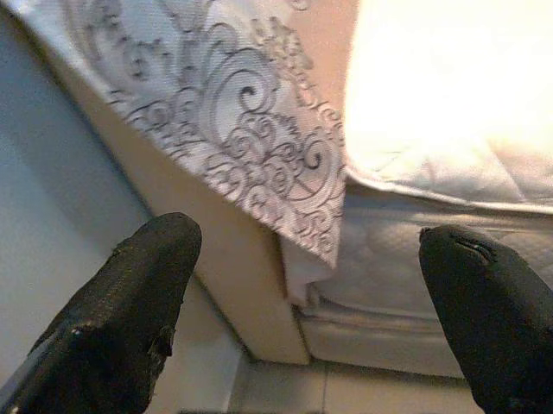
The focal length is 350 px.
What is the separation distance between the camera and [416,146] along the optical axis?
0.376 meters

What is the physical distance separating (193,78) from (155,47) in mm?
28

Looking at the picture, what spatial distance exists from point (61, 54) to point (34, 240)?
0.512 ft

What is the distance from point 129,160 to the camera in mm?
344

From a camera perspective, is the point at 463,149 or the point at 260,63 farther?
the point at 463,149

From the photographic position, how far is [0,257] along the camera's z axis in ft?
0.841

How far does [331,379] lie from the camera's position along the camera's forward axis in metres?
0.785

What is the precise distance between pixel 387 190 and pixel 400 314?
264 millimetres

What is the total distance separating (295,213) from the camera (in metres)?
0.300

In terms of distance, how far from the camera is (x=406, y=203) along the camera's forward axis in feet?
1.294

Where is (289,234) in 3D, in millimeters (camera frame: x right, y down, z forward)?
(8, 22, 297)

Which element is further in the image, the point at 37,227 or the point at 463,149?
the point at 463,149

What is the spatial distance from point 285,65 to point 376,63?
26.7 centimetres

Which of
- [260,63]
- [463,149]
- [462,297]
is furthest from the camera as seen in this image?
[463,149]

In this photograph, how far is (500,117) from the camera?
1.259ft

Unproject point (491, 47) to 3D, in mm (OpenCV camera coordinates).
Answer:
(286, -218, 480)

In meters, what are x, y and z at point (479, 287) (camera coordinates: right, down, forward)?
(0.042, 0.017, 0.075)

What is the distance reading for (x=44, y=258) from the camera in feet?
0.948

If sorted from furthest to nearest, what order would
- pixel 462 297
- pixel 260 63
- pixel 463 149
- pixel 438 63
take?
pixel 438 63
pixel 463 149
pixel 260 63
pixel 462 297

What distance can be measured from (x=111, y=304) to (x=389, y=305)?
20.55 inches

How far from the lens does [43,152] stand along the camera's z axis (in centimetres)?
27.9

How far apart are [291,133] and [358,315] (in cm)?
37.9

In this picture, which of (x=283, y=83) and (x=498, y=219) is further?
(x=498, y=219)
